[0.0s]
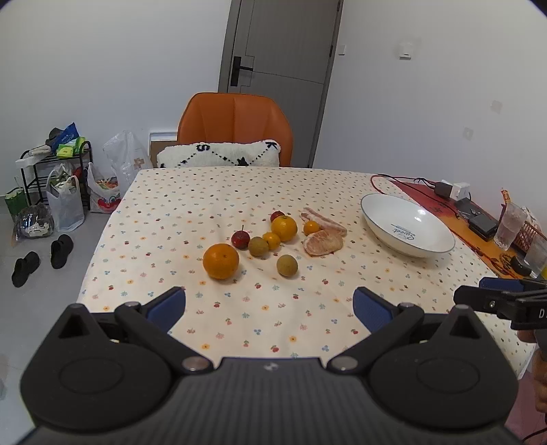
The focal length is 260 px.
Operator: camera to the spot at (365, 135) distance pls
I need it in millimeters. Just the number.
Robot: 1528
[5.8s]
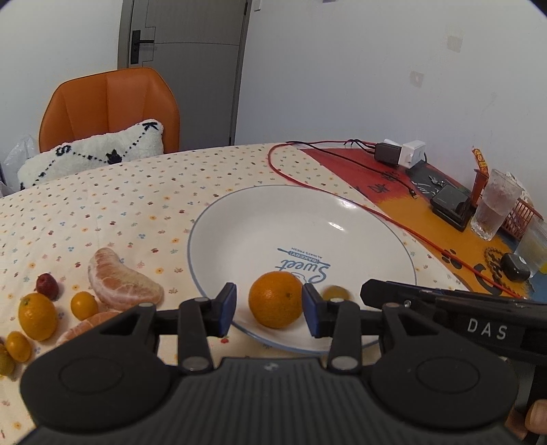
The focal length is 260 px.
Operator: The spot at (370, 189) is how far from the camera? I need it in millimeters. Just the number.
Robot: 436
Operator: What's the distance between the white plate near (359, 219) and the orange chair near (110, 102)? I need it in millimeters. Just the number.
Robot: 838
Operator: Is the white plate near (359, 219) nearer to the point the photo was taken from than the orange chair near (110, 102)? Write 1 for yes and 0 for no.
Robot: 1
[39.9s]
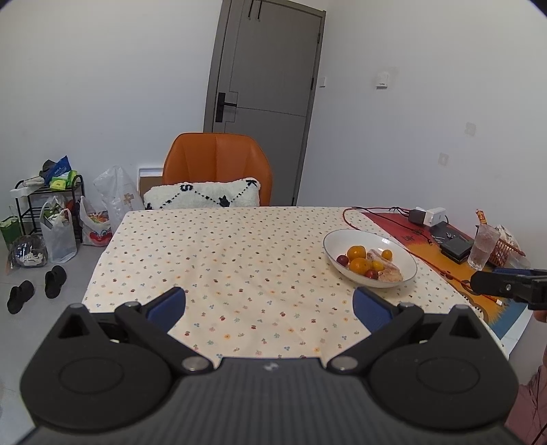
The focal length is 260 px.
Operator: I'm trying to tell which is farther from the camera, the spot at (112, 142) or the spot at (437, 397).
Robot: spot at (112, 142)
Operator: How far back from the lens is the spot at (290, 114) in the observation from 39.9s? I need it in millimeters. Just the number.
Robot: 2013
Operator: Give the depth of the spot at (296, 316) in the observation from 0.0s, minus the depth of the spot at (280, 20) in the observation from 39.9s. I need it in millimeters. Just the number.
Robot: -1310
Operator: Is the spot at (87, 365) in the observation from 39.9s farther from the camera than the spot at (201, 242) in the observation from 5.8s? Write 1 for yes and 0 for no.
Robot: 0
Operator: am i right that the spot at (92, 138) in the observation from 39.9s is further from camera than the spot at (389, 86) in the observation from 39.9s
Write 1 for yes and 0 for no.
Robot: 1
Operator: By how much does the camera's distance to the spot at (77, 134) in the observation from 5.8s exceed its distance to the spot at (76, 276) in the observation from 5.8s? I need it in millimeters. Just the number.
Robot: 397
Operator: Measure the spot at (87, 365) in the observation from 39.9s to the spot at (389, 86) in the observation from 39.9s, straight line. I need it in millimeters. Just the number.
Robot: 1608
